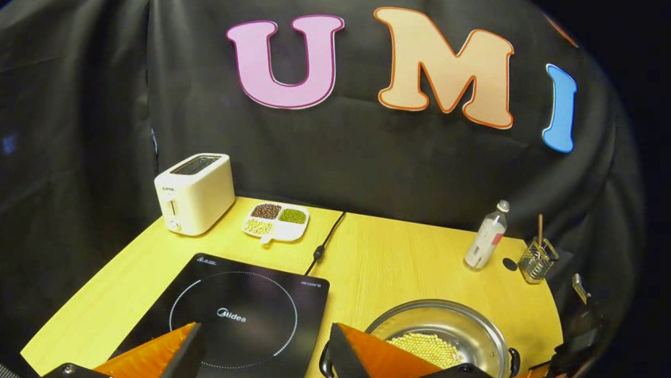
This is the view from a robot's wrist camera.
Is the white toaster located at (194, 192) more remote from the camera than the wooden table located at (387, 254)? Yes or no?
no
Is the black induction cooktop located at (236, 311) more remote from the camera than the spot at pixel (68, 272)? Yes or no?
no
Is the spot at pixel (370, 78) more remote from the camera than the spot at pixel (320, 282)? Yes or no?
yes
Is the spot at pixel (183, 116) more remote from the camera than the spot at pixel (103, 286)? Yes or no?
yes
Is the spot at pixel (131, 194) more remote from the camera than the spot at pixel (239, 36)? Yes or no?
yes
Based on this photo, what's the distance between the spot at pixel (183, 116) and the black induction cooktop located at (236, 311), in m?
0.644 m
